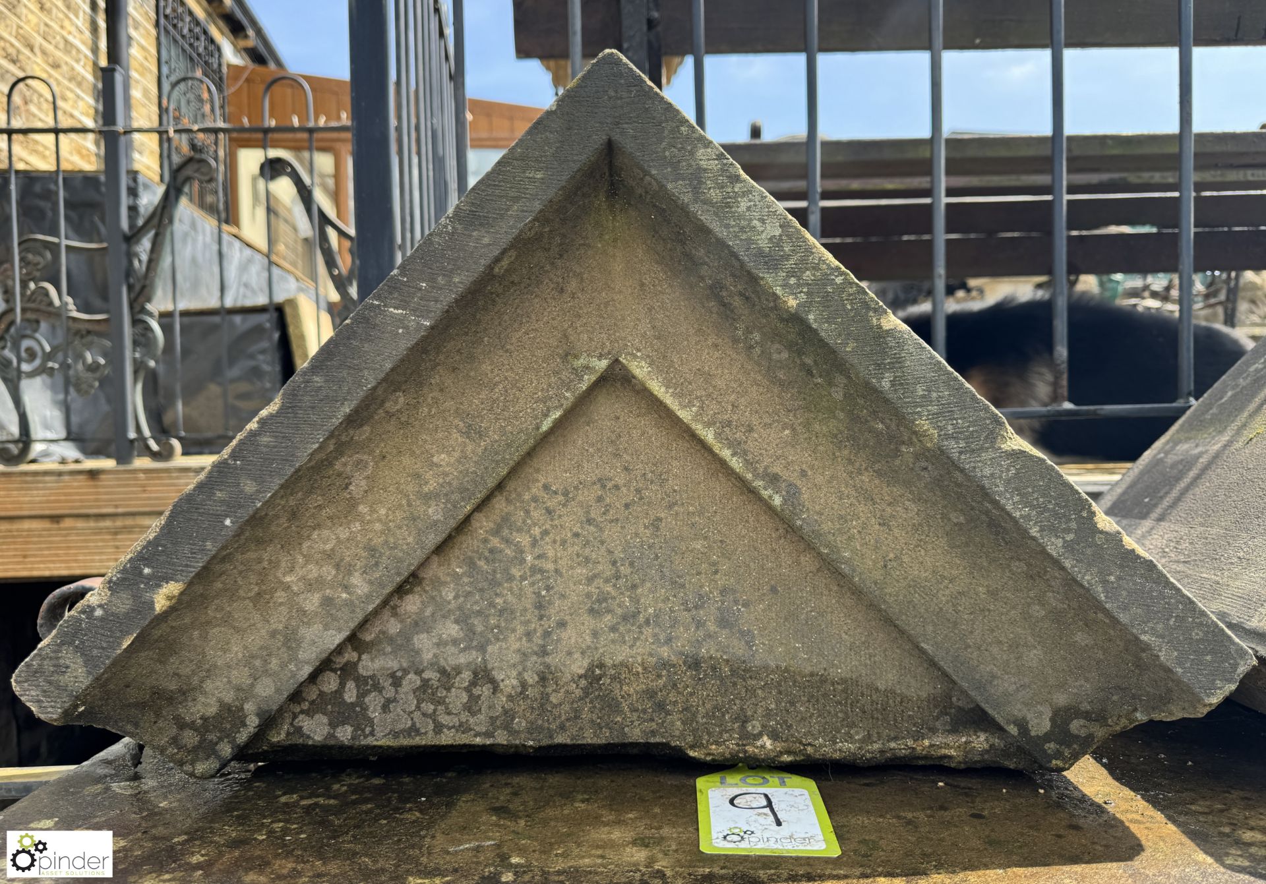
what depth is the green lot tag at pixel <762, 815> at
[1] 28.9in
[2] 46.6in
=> 1
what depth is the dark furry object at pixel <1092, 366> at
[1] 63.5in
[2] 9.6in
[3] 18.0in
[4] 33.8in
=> 1
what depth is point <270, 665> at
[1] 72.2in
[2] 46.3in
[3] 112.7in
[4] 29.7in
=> 4
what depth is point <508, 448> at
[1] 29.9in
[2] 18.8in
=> 1
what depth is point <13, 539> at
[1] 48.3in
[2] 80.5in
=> 1
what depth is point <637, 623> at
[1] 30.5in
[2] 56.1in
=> 1
